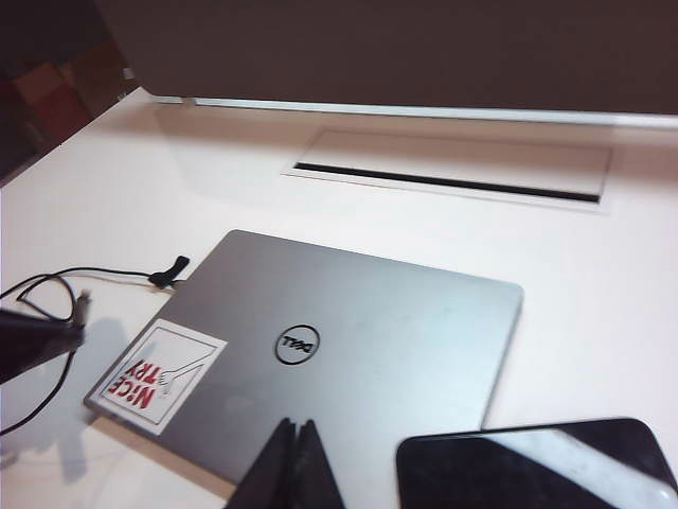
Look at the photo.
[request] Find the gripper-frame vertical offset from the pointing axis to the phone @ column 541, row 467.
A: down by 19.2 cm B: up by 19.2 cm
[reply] A
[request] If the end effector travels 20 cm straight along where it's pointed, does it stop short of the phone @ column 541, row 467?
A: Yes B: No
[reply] B
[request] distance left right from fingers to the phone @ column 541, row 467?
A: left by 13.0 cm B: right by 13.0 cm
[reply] B
